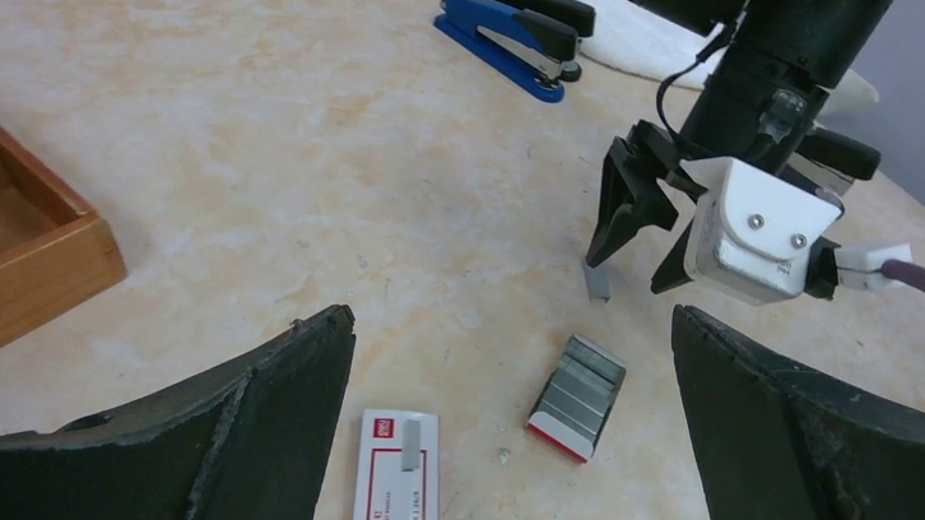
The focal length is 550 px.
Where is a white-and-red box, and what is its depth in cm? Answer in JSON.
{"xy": [395, 519], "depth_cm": 24.7}
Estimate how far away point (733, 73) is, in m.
0.271
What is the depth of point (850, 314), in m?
0.455
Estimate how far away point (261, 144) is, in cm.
38.4
